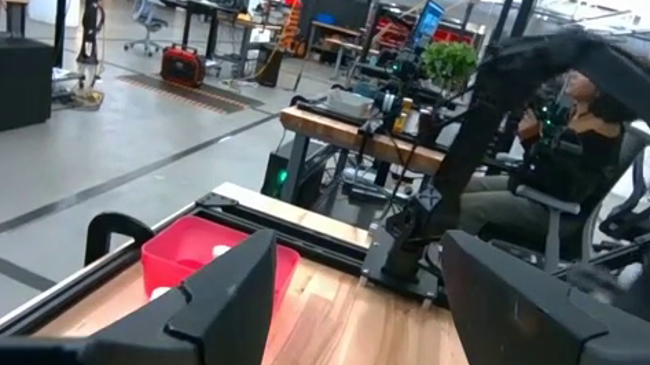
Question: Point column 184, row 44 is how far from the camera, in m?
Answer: 5.277 meters

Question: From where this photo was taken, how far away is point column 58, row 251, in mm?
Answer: 1997 millimeters

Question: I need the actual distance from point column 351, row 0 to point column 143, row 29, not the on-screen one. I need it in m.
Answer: 2.484 meters

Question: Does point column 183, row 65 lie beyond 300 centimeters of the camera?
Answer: Yep

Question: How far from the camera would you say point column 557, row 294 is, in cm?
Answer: 7.2 centimeters

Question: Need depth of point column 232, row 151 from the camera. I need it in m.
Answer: 3.691 meters

